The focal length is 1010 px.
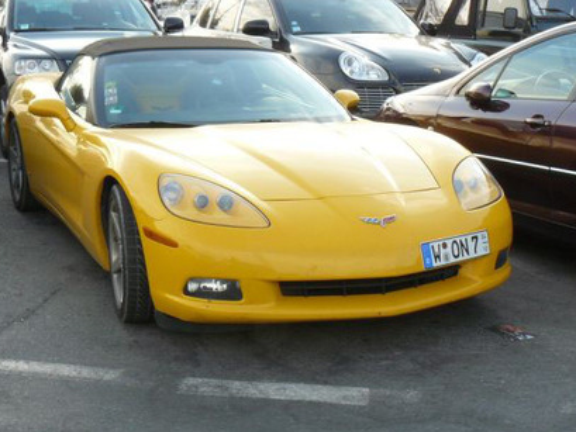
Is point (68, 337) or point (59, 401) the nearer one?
point (59, 401)

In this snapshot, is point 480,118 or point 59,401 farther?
point 480,118

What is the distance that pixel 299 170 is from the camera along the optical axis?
455cm

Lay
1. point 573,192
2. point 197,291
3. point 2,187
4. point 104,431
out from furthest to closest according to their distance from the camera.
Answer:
point 2,187
point 573,192
point 197,291
point 104,431

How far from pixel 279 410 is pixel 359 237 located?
2.76 feet

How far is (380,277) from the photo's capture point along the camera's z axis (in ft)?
13.9

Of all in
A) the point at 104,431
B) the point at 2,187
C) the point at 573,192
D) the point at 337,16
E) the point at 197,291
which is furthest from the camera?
the point at 337,16

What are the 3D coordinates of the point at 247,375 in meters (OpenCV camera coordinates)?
(-0.17, 0.65, 4.14)

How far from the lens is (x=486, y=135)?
238 inches

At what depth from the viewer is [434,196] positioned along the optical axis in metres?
4.55

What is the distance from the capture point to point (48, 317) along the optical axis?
4.93 m

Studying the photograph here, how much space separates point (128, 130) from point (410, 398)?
2.16m

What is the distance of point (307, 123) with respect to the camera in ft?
17.8

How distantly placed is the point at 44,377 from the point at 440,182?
1955 mm

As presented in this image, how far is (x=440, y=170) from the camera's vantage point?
4.76 metres

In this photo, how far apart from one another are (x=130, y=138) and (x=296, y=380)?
1614 millimetres

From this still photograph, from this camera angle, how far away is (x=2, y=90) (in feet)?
32.4

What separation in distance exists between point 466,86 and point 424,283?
2390mm

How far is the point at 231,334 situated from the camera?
4.64m

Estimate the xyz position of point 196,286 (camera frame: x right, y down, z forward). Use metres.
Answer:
(-0.38, 0.29, 4.23)

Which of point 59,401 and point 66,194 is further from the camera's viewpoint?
point 66,194

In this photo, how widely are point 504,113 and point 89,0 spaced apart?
6.45 metres

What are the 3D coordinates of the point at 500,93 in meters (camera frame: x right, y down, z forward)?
(1.28, -0.74, 6.08)
